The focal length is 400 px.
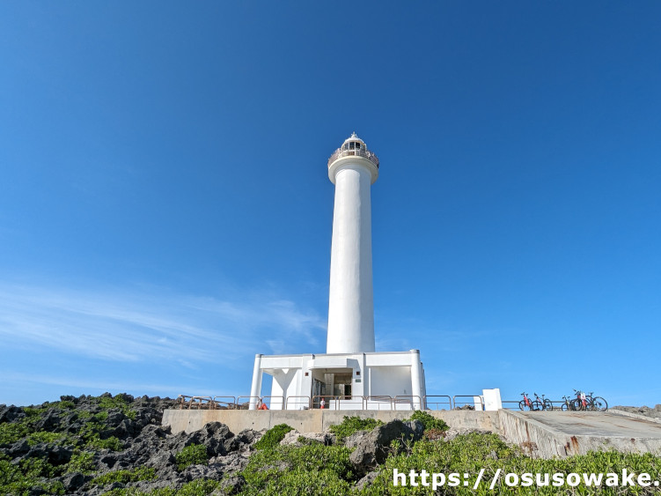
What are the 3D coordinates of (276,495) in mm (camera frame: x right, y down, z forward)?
(-1090, 5136, 8384)

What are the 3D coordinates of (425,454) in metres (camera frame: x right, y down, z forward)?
(2.49, 5.36, 10.32)

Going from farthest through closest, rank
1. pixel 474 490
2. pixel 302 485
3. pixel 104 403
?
pixel 104 403, pixel 302 485, pixel 474 490

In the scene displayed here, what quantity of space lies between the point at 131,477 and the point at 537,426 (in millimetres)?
12755

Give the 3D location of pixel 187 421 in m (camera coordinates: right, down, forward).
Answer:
(-7.79, 9.52, 22.38)

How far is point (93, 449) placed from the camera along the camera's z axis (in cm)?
1727

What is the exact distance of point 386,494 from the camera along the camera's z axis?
7.15 metres

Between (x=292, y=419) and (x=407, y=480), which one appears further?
(x=292, y=419)

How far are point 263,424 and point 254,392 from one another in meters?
4.60

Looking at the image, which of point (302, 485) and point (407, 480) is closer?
point (407, 480)

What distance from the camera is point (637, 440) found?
7.62 m

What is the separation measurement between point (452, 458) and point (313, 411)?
12.8 meters

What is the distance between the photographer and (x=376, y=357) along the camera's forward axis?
24.4 meters

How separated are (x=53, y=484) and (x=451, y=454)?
474 inches

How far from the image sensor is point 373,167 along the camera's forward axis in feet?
112

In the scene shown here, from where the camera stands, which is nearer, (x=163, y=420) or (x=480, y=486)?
(x=480, y=486)

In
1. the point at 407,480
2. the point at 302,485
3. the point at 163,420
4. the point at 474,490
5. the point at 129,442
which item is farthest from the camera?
the point at 163,420

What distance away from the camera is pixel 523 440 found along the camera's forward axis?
12.7 m

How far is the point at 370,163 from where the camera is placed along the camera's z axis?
33568 mm

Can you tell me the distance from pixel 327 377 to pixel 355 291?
6094 mm

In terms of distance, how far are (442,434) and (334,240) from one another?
56.2ft

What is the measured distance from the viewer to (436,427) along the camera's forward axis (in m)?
17.9

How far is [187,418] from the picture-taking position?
22430 mm
